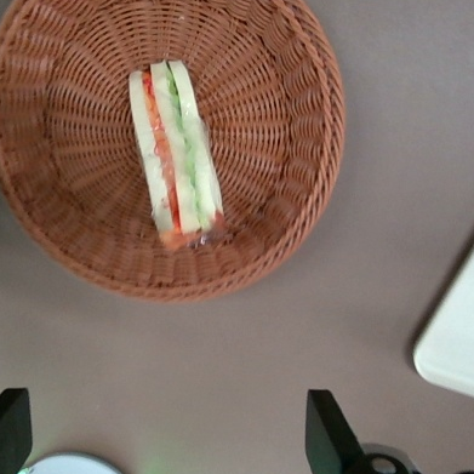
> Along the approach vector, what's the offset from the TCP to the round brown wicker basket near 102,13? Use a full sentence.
To be level with the round brown wicker basket near 102,13, the gripper must still advance 0.263 meters.
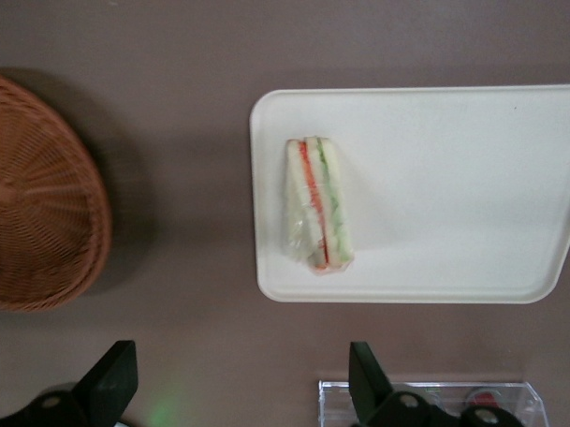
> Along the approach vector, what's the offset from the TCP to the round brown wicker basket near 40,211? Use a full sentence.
To be level with the round brown wicker basket near 40,211, the gripper must still advance 0.293 meters.
